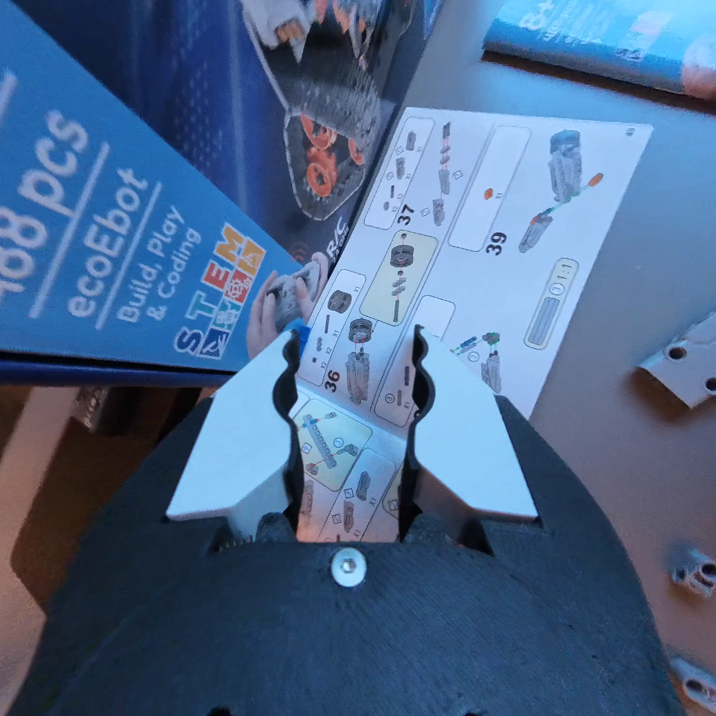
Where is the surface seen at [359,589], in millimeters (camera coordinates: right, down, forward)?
(0, 37, 48)

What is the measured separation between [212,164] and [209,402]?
0.231ft

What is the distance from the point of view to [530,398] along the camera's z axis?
0.453 ft

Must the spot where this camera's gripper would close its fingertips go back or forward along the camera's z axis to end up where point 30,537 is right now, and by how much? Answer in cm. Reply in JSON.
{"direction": "forward", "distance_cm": 9.1}

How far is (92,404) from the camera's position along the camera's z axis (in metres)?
0.221

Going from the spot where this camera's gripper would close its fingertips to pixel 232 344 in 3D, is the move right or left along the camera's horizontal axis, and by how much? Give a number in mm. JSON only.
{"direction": "left", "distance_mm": 52}

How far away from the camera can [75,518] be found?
23.0 cm

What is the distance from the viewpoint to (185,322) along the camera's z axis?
10.1 cm

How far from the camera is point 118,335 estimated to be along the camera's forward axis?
0.276 feet

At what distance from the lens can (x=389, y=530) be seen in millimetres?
135

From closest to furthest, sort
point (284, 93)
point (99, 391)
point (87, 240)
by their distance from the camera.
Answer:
point (87, 240) < point (284, 93) < point (99, 391)

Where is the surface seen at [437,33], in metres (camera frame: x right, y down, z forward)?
(0.049, -0.199, 0.184)

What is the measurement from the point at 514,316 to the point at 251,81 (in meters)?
0.136

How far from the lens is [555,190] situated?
0.492ft

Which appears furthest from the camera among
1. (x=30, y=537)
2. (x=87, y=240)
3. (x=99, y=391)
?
(x=30, y=537)

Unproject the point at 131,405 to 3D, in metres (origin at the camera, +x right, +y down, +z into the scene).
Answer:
(-0.172, 0.036, 0.228)

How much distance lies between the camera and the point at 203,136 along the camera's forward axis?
0.272 ft

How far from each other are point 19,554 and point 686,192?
495 mm

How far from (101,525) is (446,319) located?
146 millimetres

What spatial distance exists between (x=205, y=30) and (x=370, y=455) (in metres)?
0.154

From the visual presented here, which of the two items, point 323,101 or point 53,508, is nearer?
point 323,101

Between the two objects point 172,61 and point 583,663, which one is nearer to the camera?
point 583,663

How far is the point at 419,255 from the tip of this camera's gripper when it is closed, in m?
0.057

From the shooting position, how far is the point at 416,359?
128mm

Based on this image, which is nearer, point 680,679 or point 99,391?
point 680,679

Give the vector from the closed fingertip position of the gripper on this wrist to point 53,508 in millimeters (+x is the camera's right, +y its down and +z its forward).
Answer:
(-242, 134, 87)
